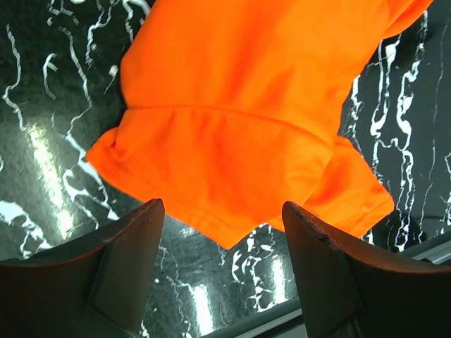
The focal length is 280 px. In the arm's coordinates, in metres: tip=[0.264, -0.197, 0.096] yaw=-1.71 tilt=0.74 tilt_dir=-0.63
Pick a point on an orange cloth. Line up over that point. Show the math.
Orange cloth: pixel (237, 84)
Going straight down, the gripper lands at: (189, 177)
Offset right in the image ≈ 0.030 m
Offset up in the image ≈ 0.068 m
Image right, in the arm's axes = (cos(yaw), sin(yaw)) = (cos(-1.71), sin(-1.71)) = (-0.139, -0.990)
Image up, in the arm's axes = (-sin(yaw), cos(yaw)) = (0.990, -0.139)
Move = offset right * image right + offset up * image up = 0.030 * (-0.139, -0.990) + 0.068 * (0.990, -0.139) = (0.063, -0.039) m
Target = tip + move = (0.264, -0.197) + (0.063, -0.039) = (0.327, -0.236) m
Length of the move = sqrt(0.063^2 + (-0.039)^2) = 0.074 m
Lined up before moving (within 0.02 m)? 0.074 >= 0.02, so no
